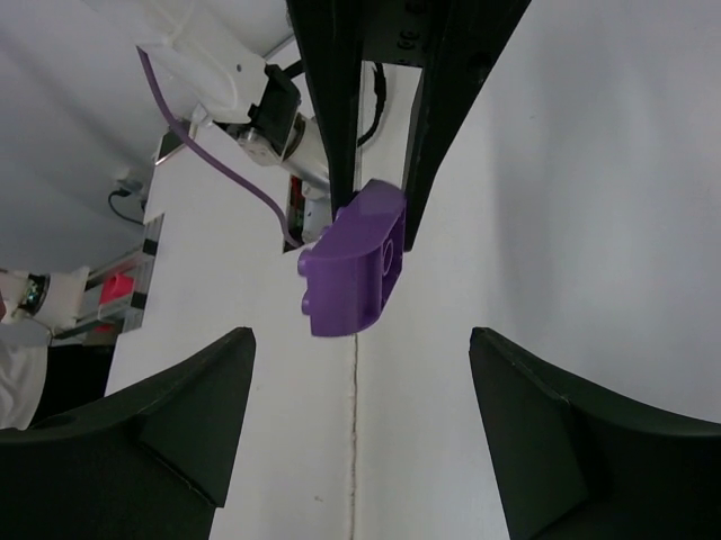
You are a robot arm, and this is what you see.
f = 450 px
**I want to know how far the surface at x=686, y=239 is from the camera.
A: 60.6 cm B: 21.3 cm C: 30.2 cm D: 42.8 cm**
C

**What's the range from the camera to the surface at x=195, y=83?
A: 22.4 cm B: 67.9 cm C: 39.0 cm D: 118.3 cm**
C

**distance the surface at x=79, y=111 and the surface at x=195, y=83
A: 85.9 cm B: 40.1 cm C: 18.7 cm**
A

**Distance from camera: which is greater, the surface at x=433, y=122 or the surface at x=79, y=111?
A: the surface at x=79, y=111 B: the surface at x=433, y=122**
A

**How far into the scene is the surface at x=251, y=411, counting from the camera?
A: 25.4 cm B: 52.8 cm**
B

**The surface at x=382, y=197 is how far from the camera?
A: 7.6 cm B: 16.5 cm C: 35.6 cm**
B

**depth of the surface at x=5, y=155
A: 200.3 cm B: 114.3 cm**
B

